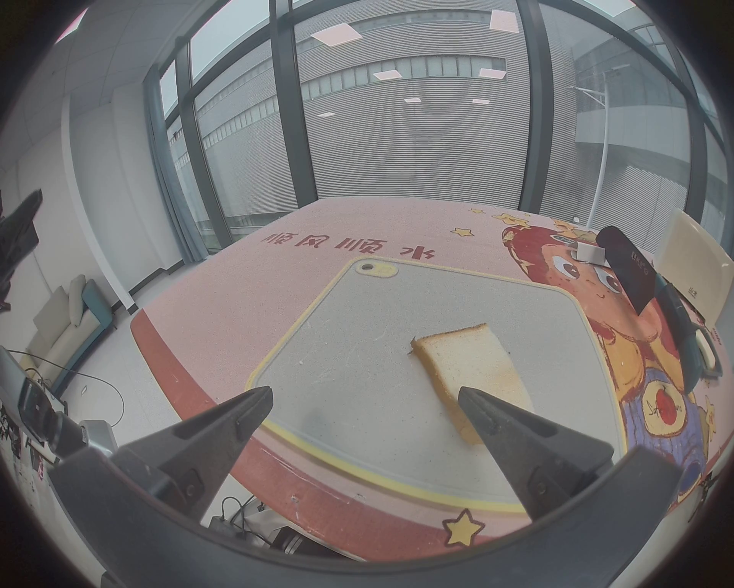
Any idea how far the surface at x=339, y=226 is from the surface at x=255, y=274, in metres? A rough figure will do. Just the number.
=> 0.18
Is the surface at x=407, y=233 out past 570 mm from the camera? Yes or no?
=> No
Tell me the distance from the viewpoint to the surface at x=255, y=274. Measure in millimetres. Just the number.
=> 249
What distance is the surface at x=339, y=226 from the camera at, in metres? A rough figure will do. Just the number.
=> 0.36
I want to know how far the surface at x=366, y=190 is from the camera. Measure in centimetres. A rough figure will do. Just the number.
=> 122
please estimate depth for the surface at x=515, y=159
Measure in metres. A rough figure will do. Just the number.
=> 0.77
